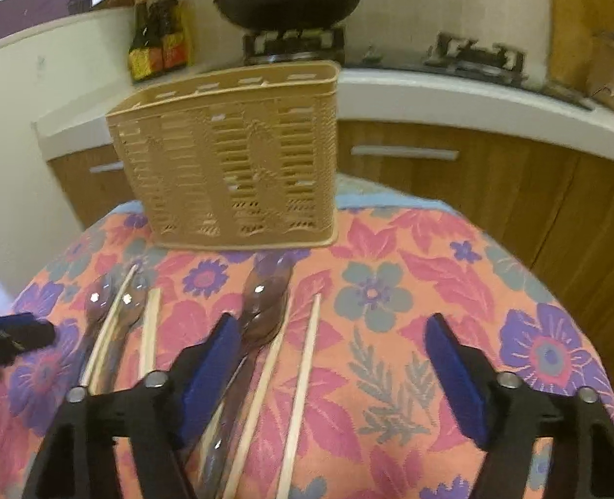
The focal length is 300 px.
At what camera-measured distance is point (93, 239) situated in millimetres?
302

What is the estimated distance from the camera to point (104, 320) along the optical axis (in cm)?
21.5

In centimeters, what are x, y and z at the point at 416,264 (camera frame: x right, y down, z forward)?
(9.2, 1.3, 24.2)

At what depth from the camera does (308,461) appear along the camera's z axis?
14.1 cm

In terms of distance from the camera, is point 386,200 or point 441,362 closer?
point 441,362

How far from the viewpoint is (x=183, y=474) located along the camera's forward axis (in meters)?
0.045

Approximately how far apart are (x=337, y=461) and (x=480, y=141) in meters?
0.399

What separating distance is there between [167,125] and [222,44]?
0.837m

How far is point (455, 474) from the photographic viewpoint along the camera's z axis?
12.1 cm

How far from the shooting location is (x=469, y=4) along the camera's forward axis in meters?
0.568

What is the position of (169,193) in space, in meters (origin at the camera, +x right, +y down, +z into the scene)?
(-0.118, -0.047, 0.235)

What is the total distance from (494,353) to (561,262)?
482mm

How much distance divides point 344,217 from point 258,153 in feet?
0.398

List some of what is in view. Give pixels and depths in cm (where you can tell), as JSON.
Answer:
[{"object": "cutting board", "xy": [581, 29]}, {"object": "gas stove", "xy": [295, 46], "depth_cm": 51.6}, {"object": "black wok", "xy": [292, 7], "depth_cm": 41.1}, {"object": "flowered tablecloth", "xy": [385, 318], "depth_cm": 20.8}]

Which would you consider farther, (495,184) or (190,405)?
(495,184)

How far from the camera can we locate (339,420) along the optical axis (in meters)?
0.158

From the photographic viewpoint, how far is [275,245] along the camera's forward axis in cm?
26.7

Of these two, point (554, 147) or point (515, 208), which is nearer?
point (554, 147)
